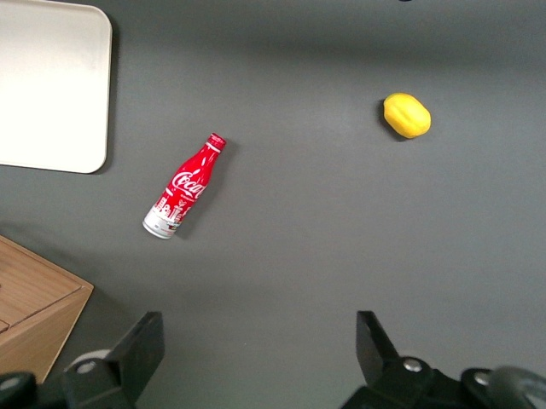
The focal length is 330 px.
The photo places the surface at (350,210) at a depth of 22.3 inches.
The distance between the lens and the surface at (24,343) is 17.2 inches.
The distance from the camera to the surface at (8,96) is 21.4 inches.
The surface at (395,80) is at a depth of 21.4 inches.
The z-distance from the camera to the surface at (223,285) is 22.8 inches.
